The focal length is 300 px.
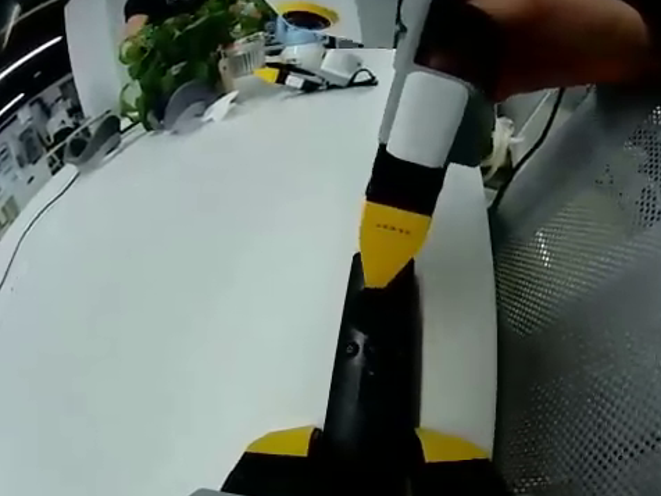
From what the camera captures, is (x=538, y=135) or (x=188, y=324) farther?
(x=538, y=135)

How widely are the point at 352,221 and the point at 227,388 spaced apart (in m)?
0.141

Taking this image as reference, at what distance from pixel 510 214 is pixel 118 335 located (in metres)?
0.296

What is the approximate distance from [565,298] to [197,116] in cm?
57.9

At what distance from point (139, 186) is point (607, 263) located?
0.455m

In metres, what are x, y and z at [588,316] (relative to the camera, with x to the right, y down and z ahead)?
(0.112, 0.026, 0.089)

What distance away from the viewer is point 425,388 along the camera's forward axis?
0.404 ft

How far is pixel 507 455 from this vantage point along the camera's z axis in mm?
92

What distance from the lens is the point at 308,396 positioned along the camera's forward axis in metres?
0.127

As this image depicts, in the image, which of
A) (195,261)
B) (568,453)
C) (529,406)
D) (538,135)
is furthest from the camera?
(538,135)

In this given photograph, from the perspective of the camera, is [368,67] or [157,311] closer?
[157,311]

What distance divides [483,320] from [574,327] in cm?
5.6

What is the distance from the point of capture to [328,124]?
36.9cm

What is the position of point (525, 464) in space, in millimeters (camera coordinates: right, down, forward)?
(85, 95, 81)

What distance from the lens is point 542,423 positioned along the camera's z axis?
0.087 meters

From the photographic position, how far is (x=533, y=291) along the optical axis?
0.131 metres

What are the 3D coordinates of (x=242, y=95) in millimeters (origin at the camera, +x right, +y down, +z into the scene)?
(-197, -331, 553)

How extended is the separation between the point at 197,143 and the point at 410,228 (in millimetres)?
391

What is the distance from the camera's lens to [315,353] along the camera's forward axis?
0.470ft

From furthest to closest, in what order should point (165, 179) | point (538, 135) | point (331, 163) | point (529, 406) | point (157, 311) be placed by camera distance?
point (538, 135), point (165, 179), point (331, 163), point (157, 311), point (529, 406)

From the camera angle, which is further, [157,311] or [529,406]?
[157,311]

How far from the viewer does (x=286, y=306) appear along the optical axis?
0.167 metres

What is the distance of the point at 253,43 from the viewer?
47.8cm
